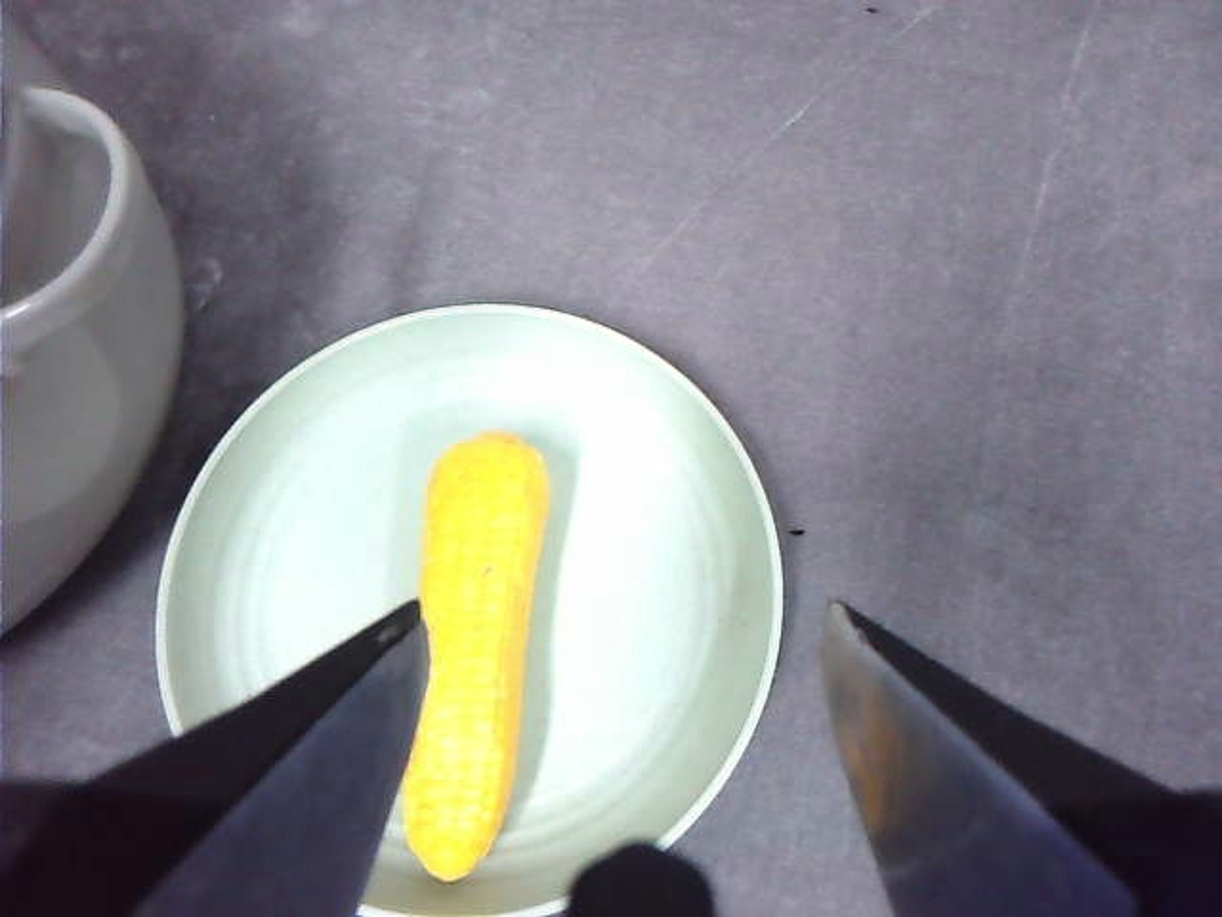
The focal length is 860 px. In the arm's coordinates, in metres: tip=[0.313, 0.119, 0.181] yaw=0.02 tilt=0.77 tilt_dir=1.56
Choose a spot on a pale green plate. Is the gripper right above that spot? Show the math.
Pale green plate: at (652, 514)
Going straight down, the gripper lands at: (606, 727)
Offset right in the image ~ 0.014 m
Offset up in the image ~ 0.072 m
Image right, in the arm's axes = (cos(yaw), sin(yaw)) = (cos(0.02), sin(0.02)) = (1.000, 0.020)
Image up, in the arm's axes = (-sin(yaw), cos(yaw)) = (-0.020, 1.000)
Move = offset right * image right + offset up * image up = 0.014 * (1.000, 0.020) + 0.072 * (-0.020, 1.000) = (0.013, 0.072) m
New position = tip + move = (0.313, 0.119) + (0.013, 0.072) = (0.326, 0.191) m
Length of the move = sqrt(0.013**2 + 0.072**2) = 0.073 m
Lined up (within 0.02 m)? 0.073 >= 0.02, so no
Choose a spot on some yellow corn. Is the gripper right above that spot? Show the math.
Yellow corn: at (474, 637)
Going straight down, the gripper lands at: (606, 727)
Offset right in the image ~ -0.041 m
Offset up in the image ~ 0.022 m
Image right, in the arm's axes = (cos(yaw), sin(yaw)) = (cos(0.02), sin(0.02)) = (1.000, 0.020)
Image up, in the arm's axes = (-sin(yaw), cos(yaw)) = (-0.020, 1.000)
Move = offset right * image right + offset up * image up = -0.041 * (1.000, 0.020) + 0.022 * (-0.020, 1.000) = (-0.041, 0.021) m
New position = tip + move = (0.313, 0.119) + (-0.041, 0.021) = (0.272, 0.140) m
Length of the move = sqrt((-0.041)**2 + 0.021**2) = 0.046 m
Lined up (within 0.02 m)? 0.046 >= 0.02, so no
